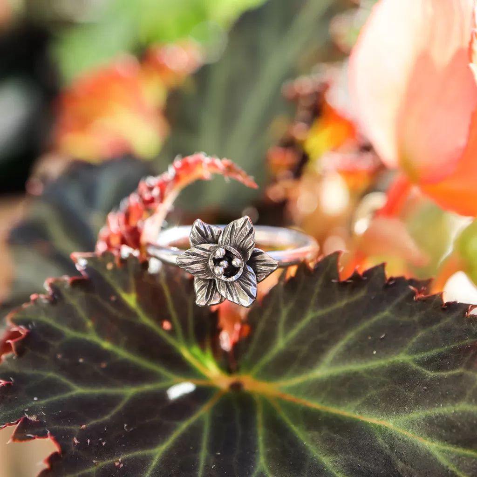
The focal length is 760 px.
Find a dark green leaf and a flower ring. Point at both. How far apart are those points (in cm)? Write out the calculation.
Dark green leaf: pixel (67, 221), depth: about 12.3 cm
Flower ring: pixel (232, 257), depth: about 8.6 cm
Offset in the image plane: about 2.7 cm
Depth offset = 12.3 - 8.6 = 3.7 cm
Distance = sqrt(offset in the image plane^2 + depth offset^2) = sqrt(2.7^2 + 3.7^2) = 4.6 cm
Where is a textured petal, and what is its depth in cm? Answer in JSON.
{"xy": [240, 236], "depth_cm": 8.6}
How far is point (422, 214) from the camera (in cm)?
10.9
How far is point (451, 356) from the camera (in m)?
0.077
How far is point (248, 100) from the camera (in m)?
0.125
